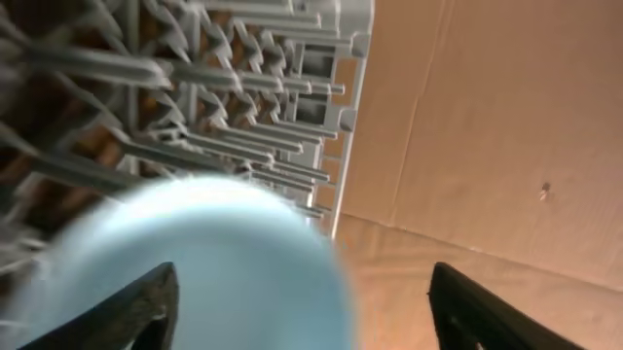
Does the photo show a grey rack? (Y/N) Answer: Y
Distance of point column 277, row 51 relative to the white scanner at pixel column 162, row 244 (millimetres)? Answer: I'd need a view that shows the white scanner, and this one doesn't.
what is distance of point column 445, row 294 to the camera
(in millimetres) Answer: About 84 millimeters
